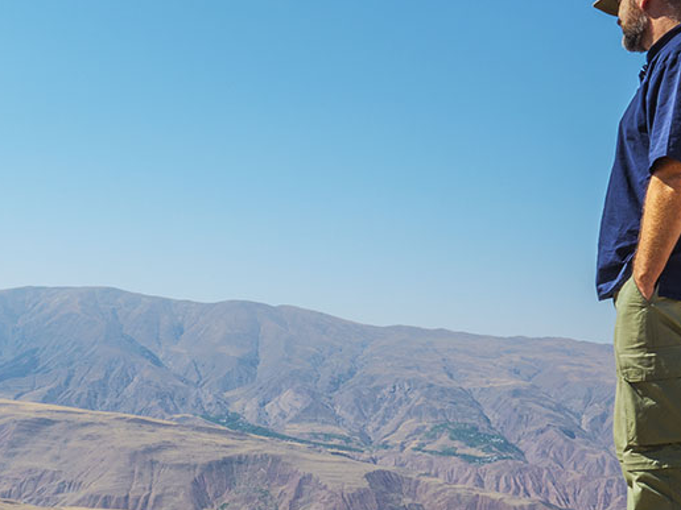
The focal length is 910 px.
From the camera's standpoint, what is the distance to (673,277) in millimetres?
4334

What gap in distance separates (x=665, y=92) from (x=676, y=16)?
24.0 inches

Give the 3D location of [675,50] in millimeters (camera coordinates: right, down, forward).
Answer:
(1557, -954, 4529)

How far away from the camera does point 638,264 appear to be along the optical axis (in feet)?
14.2

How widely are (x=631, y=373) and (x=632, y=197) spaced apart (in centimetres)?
87

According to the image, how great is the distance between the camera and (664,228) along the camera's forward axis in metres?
4.25

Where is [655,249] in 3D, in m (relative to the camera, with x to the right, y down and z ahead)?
(1.40, -0.01, 4.26)

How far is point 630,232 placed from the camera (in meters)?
4.56

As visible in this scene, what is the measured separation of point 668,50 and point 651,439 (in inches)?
72.5

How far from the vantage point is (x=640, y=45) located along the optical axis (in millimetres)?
4913

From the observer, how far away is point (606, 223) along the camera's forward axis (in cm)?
476

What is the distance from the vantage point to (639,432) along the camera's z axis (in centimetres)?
431

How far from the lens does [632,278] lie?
4.42 meters

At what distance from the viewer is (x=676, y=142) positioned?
421 centimetres

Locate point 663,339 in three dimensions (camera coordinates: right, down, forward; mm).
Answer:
(1463, 395, 4321)
